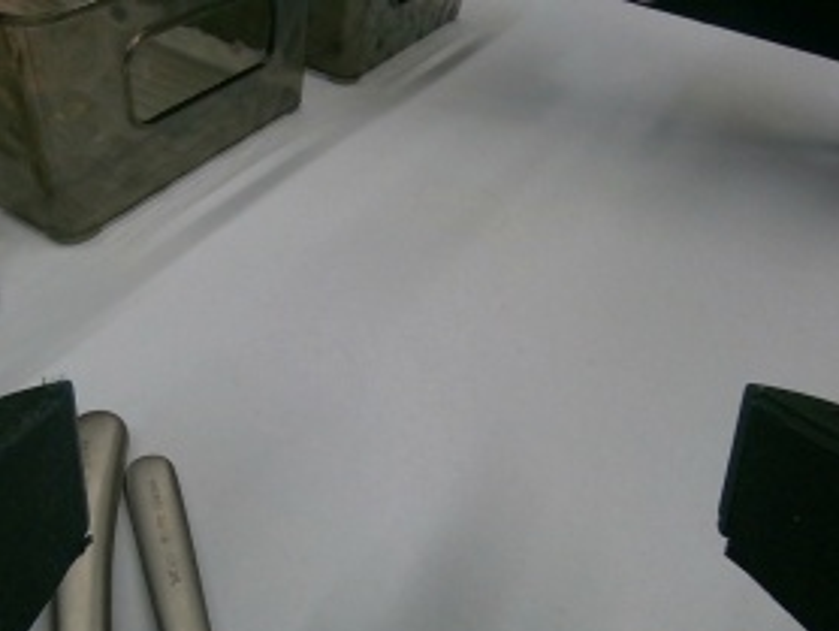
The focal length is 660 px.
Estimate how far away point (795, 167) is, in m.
0.348
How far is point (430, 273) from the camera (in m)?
0.250
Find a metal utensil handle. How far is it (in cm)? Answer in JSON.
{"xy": [155, 499], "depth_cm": 16.8}
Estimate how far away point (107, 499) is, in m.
0.165
